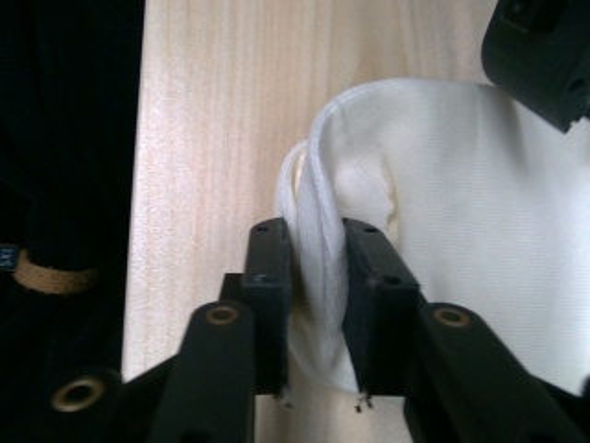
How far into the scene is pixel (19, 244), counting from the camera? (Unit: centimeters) Somewhere near 18.9 cm.
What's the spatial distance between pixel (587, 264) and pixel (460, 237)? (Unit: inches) It comes to 1.9 in.
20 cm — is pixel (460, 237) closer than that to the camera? Yes.
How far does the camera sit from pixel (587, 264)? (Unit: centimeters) 11.9 cm, roughly.
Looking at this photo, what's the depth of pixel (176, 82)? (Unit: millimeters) Roughly 122 mm.
